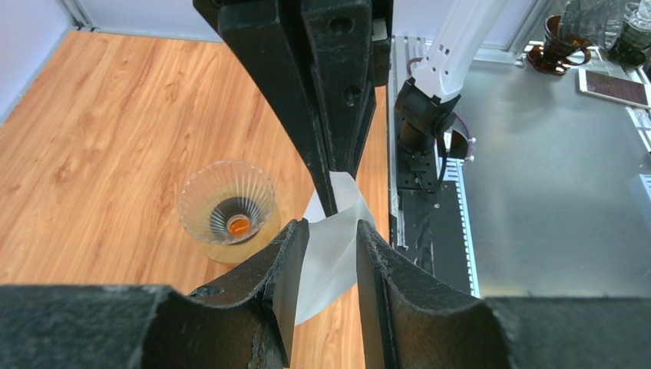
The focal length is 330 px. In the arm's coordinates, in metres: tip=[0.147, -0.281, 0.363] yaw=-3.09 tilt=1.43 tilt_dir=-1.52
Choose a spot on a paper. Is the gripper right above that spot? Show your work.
Paper: pixel (328, 273)
Going straight down, the gripper lands at: (327, 254)
Error right in the picture ≈ 0.001 m
Error up in the picture ≈ -0.008 m
Picture right, in the arm's axes = (cos(yaw), sin(yaw)) = (cos(-3.09), sin(-3.09)) = (-0.999, -0.052)
Picture up, in the arm's axes = (-sin(yaw), cos(yaw)) = (0.052, -0.999)
Move = error right × picture right + error up × picture up = 0.001 × (-0.999, -0.052) + (-0.008) × (0.052, -0.999) = (-0.001, 0.008) m
Target = tip + move = (0.147, -0.281) + (-0.001, 0.008) = (0.146, -0.273) m
Length of the move = √((-0.001)² + 0.008²) = 0.008 m
Lined up (within 0.02 m)? 0.008 < 0.02, so yes
